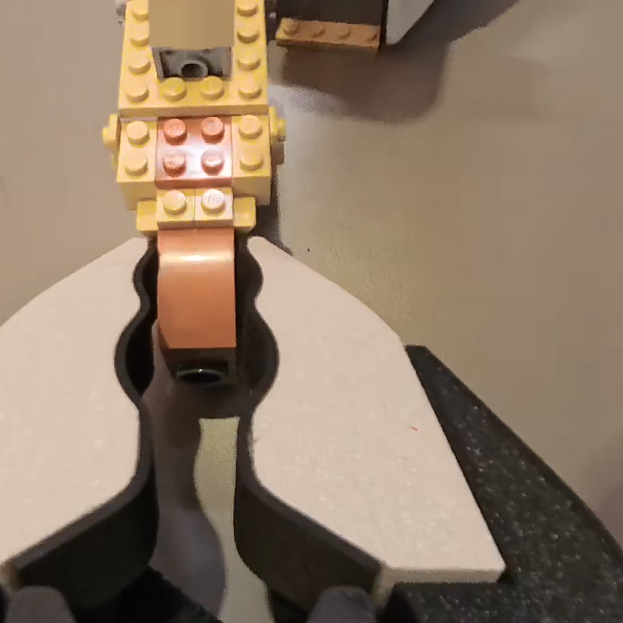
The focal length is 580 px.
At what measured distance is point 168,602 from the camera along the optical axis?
137 mm

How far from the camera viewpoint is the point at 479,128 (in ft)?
0.595

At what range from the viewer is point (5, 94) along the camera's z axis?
178 mm

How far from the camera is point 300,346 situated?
0.313 feet

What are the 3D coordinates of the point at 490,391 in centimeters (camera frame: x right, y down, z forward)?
(4.2, 1.9, 15.8)

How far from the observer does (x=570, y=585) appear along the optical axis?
0.225 feet

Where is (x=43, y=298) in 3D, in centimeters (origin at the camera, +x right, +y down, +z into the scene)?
(-4.8, -0.3, 9.7)

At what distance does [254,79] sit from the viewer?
0.123 m

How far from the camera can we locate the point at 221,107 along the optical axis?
4.79 inches

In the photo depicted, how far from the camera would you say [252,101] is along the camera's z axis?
12.3 centimetres

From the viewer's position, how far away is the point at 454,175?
176 millimetres

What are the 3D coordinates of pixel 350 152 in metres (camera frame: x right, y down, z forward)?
(0.009, -0.048, 0.177)
